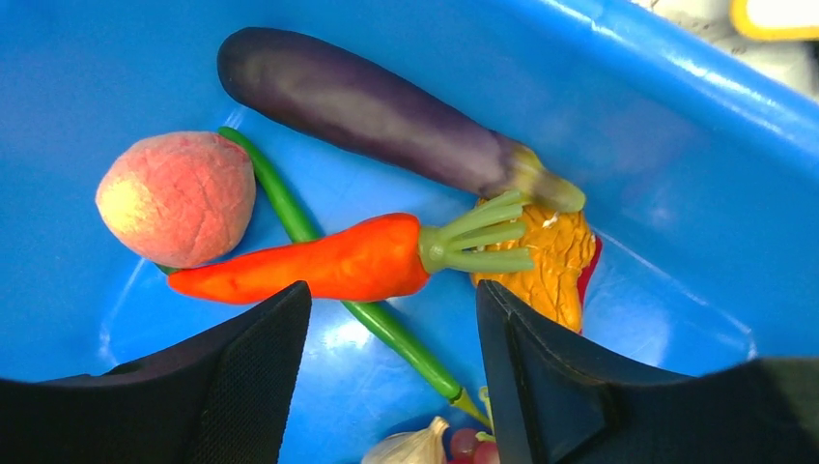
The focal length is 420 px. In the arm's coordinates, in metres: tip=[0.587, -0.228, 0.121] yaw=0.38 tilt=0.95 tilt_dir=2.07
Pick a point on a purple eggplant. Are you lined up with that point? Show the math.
Purple eggplant: at (317, 89)
Going straight down, the gripper lands at: (413, 283)
Error right in the image: about -0.048 m
Error up in the image: about 0.096 m
Image right, in the arm's axes = (cos(yaw), sin(yaw)) = (cos(0.38), sin(0.38)) = (0.929, 0.371)
Image up, in the arm's axes = (-sin(yaw), cos(yaw)) = (-0.371, 0.929)
Move = error right * image right + error up * image up = -0.048 * (0.929, 0.371) + 0.096 * (-0.371, 0.929) = (-0.080, 0.071) m
New position = tip + move = (0.587, -0.228) + (-0.080, 0.071) = (0.507, -0.157) m
Length of the move = sqrt((-0.080)^2 + 0.071^2) = 0.107 m
Lined up (within 0.02 m)? 0.107 >= 0.02, so no
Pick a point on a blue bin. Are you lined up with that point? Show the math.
Blue bin: at (681, 135)
Going straight down, the gripper lands at: (413, 283)
Error right in the image: about 0.092 m
Error up in the image: about 0.047 m
Image right, in the arm's axes = (cos(yaw), sin(yaw)) = (cos(0.38), sin(0.38)) = (0.929, 0.371)
Image up, in the arm's axes = (-sin(yaw), cos(yaw)) = (-0.371, 0.929)
Move = error right * image right + error up * image up = 0.092 * (0.929, 0.371) + 0.047 * (-0.371, 0.929) = (0.068, 0.078) m
New position = tip + move = (0.587, -0.228) + (0.068, 0.078) = (0.655, -0.150) m
Length of the move = sqrt(0.068^2 + 0.078^2) = 0.103 m
Lined up (within 0.02 m)? 0.103 >= 0.02, so no
